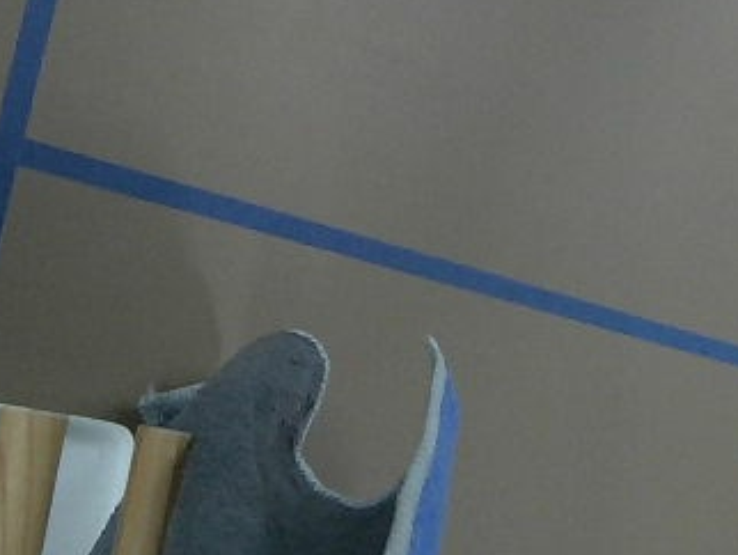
lens-to-pixel column 294, row 393 distance: 231 mm.
distance camera to pixel column 720, row 439: 535 mm.
d(pixel column 665, row 33, pixel column 670, row 283): 125 mm.
